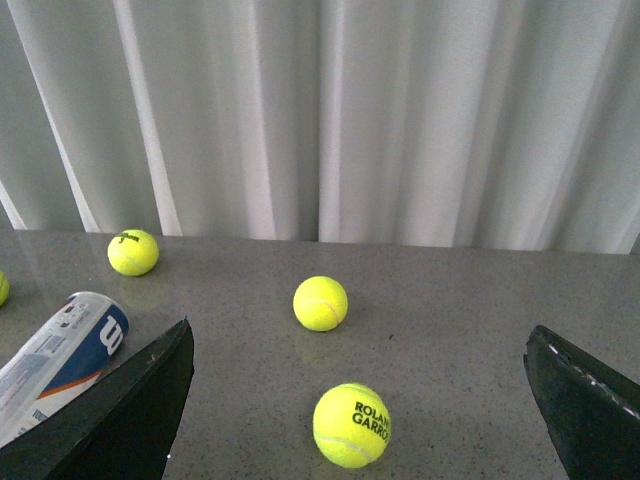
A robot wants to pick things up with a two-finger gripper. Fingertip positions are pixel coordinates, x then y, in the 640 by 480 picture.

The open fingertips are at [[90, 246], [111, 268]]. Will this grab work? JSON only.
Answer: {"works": false, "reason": "slips"}

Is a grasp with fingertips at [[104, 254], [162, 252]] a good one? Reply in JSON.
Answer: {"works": true}

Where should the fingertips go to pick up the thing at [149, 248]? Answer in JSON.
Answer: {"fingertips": [[101, 261], [165, 246]]}

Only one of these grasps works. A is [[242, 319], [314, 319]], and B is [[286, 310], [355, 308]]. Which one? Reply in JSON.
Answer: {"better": "B", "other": "finger_hits_object"}

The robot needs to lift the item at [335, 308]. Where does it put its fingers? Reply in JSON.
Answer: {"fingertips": [[291, 294], [350, 318]]}

